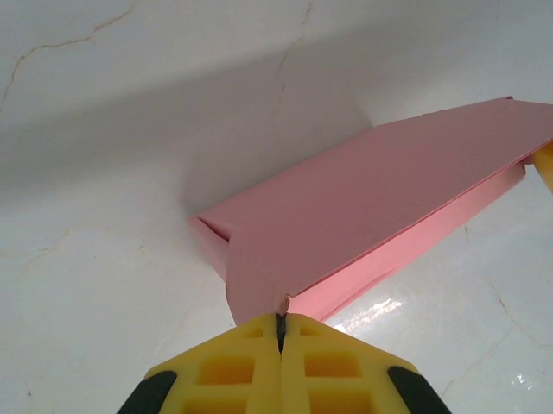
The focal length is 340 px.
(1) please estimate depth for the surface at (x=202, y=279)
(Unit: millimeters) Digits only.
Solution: 219
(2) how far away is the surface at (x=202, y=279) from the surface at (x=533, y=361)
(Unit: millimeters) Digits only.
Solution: 299
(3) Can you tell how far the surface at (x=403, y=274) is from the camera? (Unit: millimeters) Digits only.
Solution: 262
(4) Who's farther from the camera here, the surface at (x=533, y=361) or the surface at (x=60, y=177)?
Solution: surface at (x=533, y=361)
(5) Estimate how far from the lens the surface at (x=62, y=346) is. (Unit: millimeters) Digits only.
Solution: 195
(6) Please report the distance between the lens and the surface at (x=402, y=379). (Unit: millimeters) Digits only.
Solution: 60
